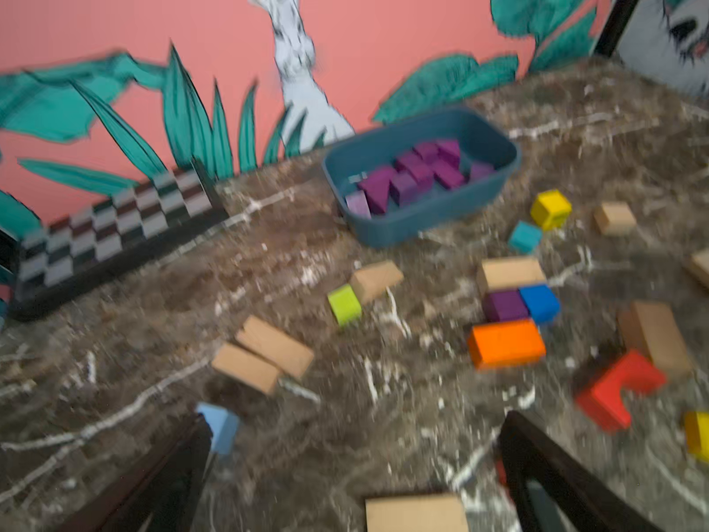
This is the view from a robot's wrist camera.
**Give the 3D distance separating the light blue block located at (221, 429) and point (632, 192).**
My estimate is 56.1 cm.

**Depth of the light blue block located at (221, 429) from the viewer?**
Close to 26.6 cm.

**Quick one: depth of point (289, 22)?**
Around 42.3 cm.

**Depth estimate for the dark blue storage bin located at (423, 219), please.**
Estimated at 36.8 cm.

